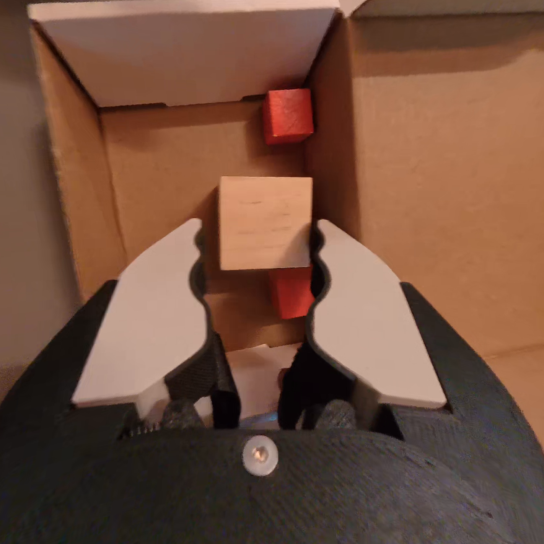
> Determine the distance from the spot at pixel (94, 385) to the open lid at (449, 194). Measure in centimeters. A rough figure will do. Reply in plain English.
Going straight from the spot at pixel (94, 385) to the open lid at (449, 194) covers 14 centimeters.
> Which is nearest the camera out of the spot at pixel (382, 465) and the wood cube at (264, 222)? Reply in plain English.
The spot at pixel (382, 465) and the wood cube at (264, 222) differ in depth, and the closer of them is the spot at pixel (382, 465).
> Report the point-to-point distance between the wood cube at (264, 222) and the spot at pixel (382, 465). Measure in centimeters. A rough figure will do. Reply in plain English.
In the real scene, the wood cube at (264, 222) and the spot at pixel (382, 465) are separated by 9 centimeters, point to point.
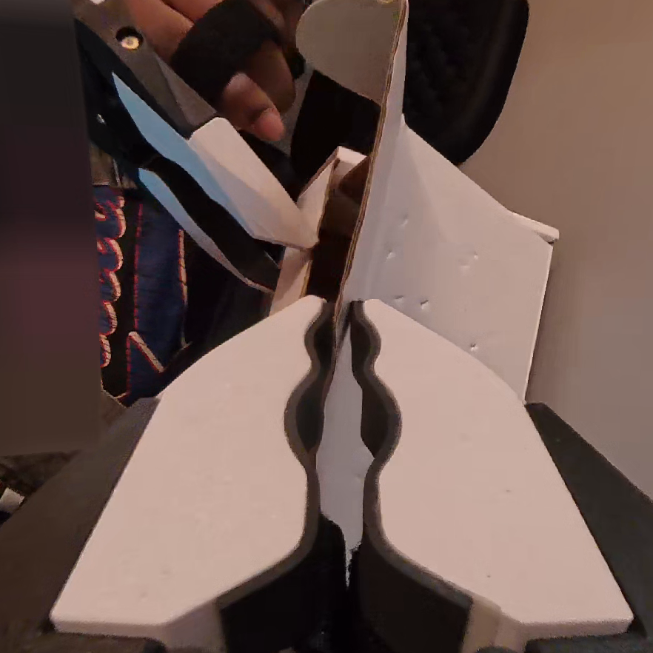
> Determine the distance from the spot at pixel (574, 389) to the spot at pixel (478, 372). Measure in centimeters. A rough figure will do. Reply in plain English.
Going straight from the spot at pixel (574, 389) to the spot at pixel (478, 372) covers 17 centimeters.
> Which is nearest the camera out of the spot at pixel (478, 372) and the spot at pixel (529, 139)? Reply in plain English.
The spot at pixel (478, 372) and the spot at pixel (529, 139) differ in depth, and the closer of them is the spot at pixel (478, 372).
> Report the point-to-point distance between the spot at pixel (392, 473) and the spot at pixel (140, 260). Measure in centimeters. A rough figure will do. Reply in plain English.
In the real scene, the spot at pixel (392, 473) and the spot at pixel (140, 260) are separated by 39 centimeters, point to point.
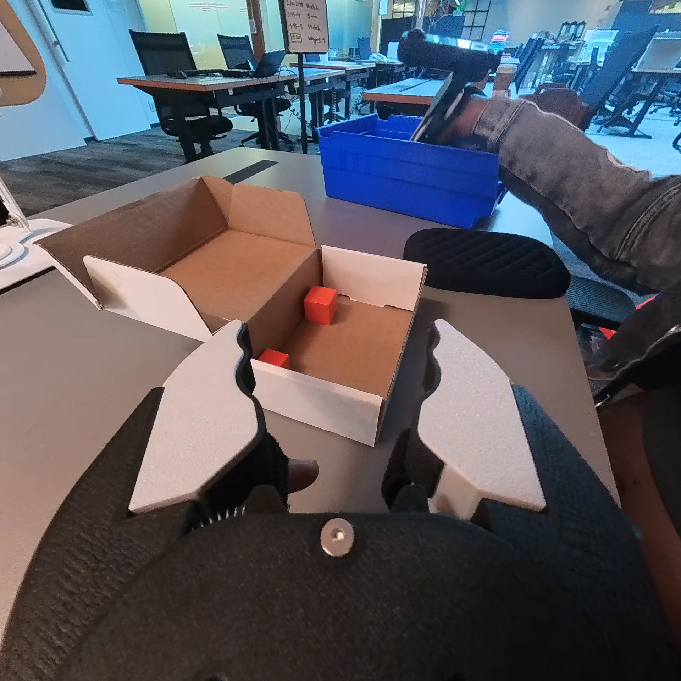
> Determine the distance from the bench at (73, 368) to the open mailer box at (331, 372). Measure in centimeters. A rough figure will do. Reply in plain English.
Going straight from the bench at (73, 368) to the open mailer box at (331, 372) covers 21 centimeters.
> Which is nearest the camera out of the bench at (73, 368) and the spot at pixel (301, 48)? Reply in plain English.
The bench at (73, 368) and the spot at pixel (301, 48) differ in depth, and the closer of them is the bench at (73, 368).
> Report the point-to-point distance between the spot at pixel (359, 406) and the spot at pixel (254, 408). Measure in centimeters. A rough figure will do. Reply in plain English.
In the real scene, the spot at pixel (359, 406) and the spot at pixel (254, 408) are separated by 9 centimeters, point to point.
